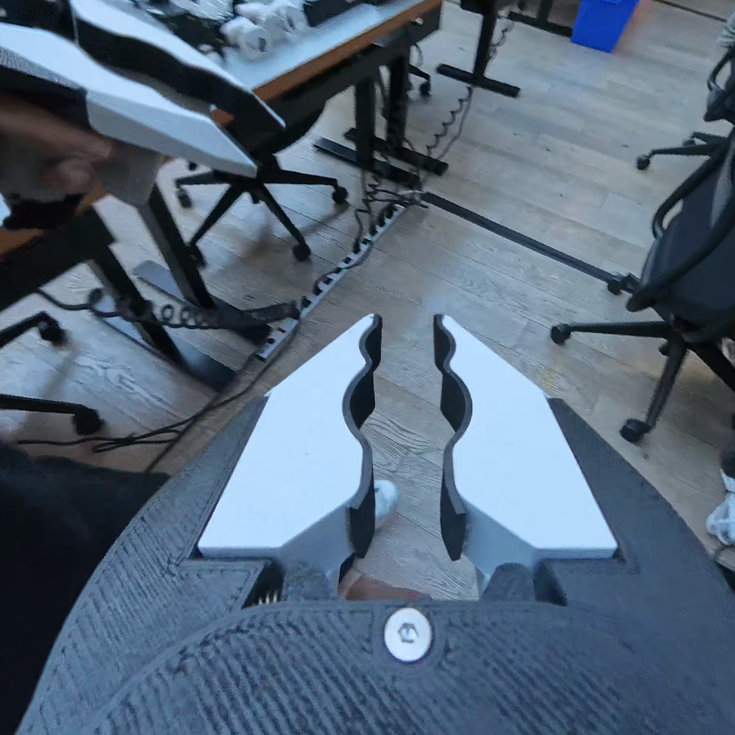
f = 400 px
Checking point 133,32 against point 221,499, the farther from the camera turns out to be point 133,32.
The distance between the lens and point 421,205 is 5.6 feet.
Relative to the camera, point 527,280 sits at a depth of 5.0 feet.
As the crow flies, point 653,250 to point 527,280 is 1.6 feet.
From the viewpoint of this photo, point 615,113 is 7.4 feet away.
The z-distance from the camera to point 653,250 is 3.6 feet.
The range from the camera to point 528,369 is 4.3 feet.
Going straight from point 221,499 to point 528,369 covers 4.5 feet.
